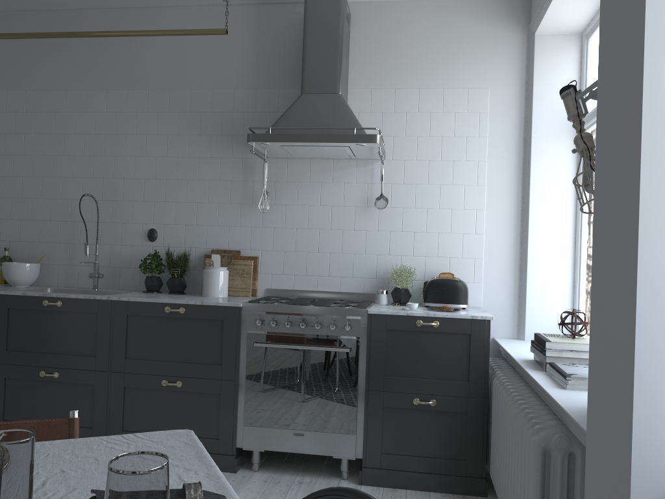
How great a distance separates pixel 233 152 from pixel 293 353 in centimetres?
159

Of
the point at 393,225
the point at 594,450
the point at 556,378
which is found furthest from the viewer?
the point at 393,225

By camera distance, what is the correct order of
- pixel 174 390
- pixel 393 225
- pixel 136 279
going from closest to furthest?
pixel 174 390
pixel 393 225
pixel 136 279

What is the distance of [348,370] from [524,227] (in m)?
1.53

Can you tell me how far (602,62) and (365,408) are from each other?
2.48 meters

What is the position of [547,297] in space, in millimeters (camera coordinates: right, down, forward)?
(1413, 313, 3779)

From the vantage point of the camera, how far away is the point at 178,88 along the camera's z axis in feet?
14.0

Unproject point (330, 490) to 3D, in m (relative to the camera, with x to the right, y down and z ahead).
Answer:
(0.00, 0.47, 1.12)

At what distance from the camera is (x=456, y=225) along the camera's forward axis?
396 centimetres

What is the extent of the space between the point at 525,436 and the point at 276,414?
1622mm

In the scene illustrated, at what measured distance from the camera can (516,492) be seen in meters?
2.50

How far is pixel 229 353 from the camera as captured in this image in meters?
3.54

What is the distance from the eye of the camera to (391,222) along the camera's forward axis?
4025 mm

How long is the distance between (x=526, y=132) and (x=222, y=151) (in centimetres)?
214

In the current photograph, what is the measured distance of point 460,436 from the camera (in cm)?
334

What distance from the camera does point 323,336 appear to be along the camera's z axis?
3.47 meters

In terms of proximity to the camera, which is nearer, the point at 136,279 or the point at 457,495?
the point at 457,495

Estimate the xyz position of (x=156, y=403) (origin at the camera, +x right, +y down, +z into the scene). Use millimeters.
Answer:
(-1102, 967, 3612)

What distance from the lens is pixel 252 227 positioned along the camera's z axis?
417 centimetres

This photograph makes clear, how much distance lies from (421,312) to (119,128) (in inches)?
104

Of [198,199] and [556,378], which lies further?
[198,199]

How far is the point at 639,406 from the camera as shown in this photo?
4.33ft
